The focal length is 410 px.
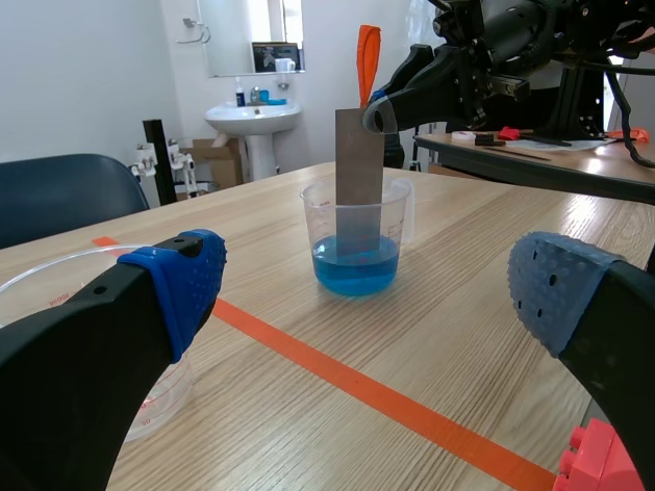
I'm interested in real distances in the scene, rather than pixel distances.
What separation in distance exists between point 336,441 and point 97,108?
2.382m

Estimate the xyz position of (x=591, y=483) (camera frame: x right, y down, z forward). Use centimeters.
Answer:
(10.3, 9.3, 15.6)

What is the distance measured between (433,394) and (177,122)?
108.69 inches

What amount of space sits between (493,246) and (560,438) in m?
0.271

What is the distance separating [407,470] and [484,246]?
1.028 ft

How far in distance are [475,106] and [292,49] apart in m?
2.615

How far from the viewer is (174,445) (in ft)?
0.712

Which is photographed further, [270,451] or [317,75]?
[317,75]

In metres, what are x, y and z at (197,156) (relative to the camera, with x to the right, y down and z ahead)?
(-0.821, -0.561, 2.593)

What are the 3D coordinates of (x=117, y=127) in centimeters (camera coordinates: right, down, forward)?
(-114.2, -64.2, 222.5)

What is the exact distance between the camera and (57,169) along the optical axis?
674 mm

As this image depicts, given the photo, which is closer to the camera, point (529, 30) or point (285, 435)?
point (285, 435)

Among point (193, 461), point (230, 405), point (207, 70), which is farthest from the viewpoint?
point (207, 70)

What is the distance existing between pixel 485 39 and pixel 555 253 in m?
0.269

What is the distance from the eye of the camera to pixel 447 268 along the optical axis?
407 millimetres

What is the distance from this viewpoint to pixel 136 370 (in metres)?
0.085

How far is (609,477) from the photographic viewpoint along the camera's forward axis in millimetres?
154

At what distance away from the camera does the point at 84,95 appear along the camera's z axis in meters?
2.048

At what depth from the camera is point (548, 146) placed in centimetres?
95.5

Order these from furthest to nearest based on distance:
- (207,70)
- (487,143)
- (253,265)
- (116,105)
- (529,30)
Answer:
(207,70), (116,105), (487,143), (253,265), (529,30)

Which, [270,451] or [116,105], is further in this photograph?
[116,105]

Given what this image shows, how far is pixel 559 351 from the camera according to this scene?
0.312ft

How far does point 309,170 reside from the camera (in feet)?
2.803
